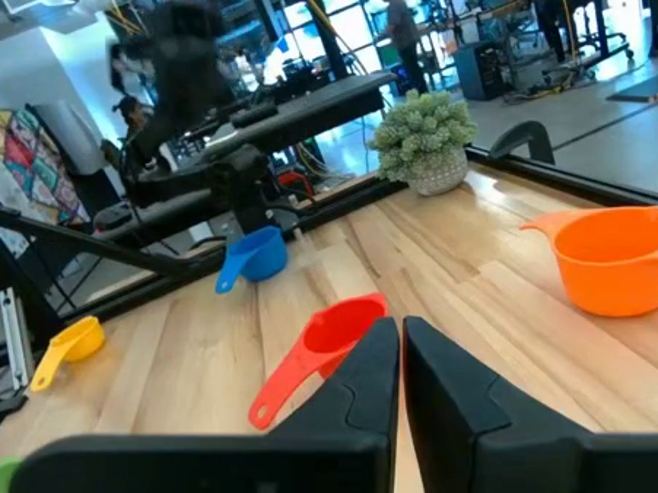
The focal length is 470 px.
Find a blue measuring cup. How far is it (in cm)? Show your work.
Location: (256, 255)
Edges: (222, 267), (285, 246)
Size in pixels = sqrt((285 - 222)**2 + (267 - 246)**2) = 66 px
Actual size ~ 9.0 cm
Depth = focal length * actual size / size in pixels = 470 * 9.0 / 66 = 64.1 cm
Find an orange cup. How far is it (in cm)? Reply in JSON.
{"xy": [616, 244], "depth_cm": 37.8}
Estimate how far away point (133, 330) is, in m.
0.667
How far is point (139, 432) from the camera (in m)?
0.443
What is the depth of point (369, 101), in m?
1.042
